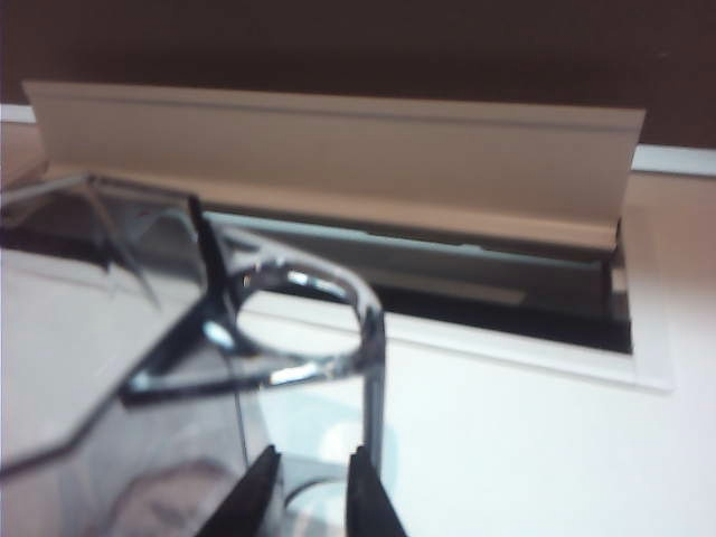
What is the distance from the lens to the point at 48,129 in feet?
1.121

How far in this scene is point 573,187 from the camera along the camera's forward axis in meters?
0.252

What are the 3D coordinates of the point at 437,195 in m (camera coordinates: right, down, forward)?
(0.040, -0.039, 0.276)

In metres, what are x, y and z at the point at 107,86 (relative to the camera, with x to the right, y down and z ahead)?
(-0.154, -0.108, 0.308)

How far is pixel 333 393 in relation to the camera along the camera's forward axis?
190 millimetres

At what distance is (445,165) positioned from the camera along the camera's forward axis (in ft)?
0.873

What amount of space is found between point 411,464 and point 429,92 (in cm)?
20.0

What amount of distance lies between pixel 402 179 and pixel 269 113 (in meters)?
0.082

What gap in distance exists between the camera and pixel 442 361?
0.646 feet

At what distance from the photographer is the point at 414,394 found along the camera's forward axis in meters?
0.187

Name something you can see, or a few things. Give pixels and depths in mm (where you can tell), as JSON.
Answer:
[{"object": "cup", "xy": [112, 393]}, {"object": "angular handle", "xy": [336, 303], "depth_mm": 228}]

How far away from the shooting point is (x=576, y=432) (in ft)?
0.557

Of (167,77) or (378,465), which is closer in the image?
(378,465)

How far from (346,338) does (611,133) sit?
15.3 centimetres

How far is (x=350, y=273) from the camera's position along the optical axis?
9.38 inches

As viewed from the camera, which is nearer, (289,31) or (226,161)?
(289,31)

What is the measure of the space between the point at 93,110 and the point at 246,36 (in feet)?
0.363

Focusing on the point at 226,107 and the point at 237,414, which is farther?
the point at 226,107
